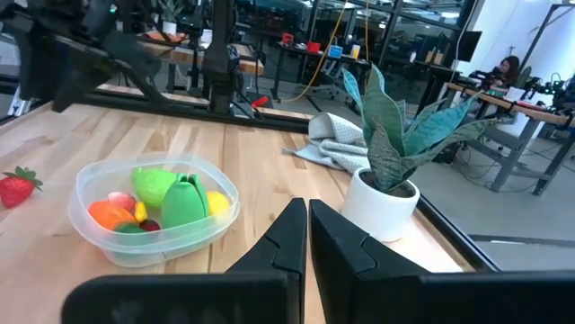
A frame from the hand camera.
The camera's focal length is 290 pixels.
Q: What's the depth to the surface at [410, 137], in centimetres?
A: 39.5 centimetres
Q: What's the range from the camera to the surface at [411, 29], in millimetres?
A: 4160 millimetres
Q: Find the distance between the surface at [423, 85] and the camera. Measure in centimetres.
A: 414.7 centimetres
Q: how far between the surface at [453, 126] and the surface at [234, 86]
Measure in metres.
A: 0.484 metres
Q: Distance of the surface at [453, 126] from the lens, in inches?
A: 15.2 inches
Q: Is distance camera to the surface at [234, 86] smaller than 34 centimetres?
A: No
